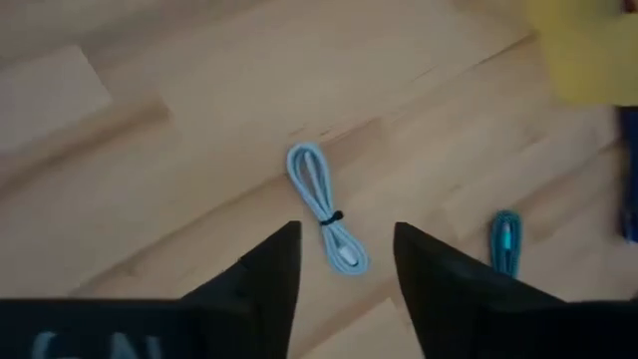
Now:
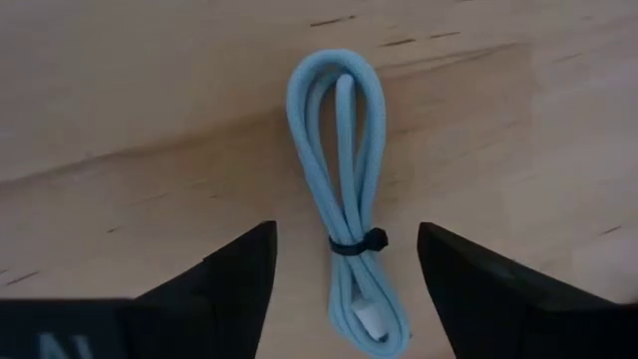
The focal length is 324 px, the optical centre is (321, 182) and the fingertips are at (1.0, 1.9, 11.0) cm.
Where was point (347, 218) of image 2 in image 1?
[324, 209]
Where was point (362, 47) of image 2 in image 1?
[311, 137]
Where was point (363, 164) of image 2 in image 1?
[324, 186]
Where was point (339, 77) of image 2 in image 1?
[305, 152]
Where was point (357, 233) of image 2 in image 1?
[329, 214]
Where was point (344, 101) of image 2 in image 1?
[309, 160]
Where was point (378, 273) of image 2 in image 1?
[345, 230]
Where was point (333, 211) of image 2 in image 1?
[317, 207]
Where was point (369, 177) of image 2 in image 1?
[327, 189]
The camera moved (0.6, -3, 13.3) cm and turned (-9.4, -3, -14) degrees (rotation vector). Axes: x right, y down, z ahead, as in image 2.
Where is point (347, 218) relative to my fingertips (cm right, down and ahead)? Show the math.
Same point in image 1: (324, 209)
Lens distortion: small
Corrected for the turn = (324, 209) rotated by (9.4, 3, 14) degrees = (341, 158)
Disparity in y = 158 − 218 = -60 px
Pixels from centre = 158 − 182 = -24 px
Depth = (focal length × move down − pixels from centre × move ahead) / disparity = (324 × (-3) − (-24) × 13.3) / (-60) = (-972 − (-319.2)) / (-60) = -652.8 / (-60) = 10.9 cm
Right of the camera = (x − centre x) × depth / focal length = (347 − 321) × 10.9 / 324 = 0.9 cm
Down from the camera = (y − centre y) × depth / focal length = (218 − 182) × 10.9 / 324 = 1.2 cm
From the fingertips = (right, down, depth) − fingertips = (0.9, 1.2, 10.9) − (1.0, 1.9, 11.0) = (-0.1, -0.7, -0.1) cm
Between the fingers? yes
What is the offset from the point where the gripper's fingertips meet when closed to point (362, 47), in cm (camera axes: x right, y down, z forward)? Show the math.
Same point in image 1: (311, 137)
Lens distortion: small
Corrected for the turn = (311, 137) rotated by (9.4, 3, 14) degrees = (346, 82)
Disparity in y = 82 − 47 = 35 px
Pixels from centre = 82 − 182 = -100 px
Depth = (focal length × move down − pixels from centre × move ahead) / disparity = (324 × (-3) − (-100) × 13.3) / 35 = (-972 − (-1330)) / 35 = 358 / 35 = 10.2 cm
Right of the camera = (x − centre x) × depth / focal length = (362 − 321) × 10.2 / 324 = 1.3 cm
Down from the camera = (y − centre y) × depth / focal length = (47 − 182) × 10.2 / 324 = -4.2 cm
From the fingertips = (right, down, depth) − fingertips = (1.3, -4.2, 10.2) − (1.0, 1.9, 11.0) = (0.3, -6.1, -0.8) cm
Between the fingers? no
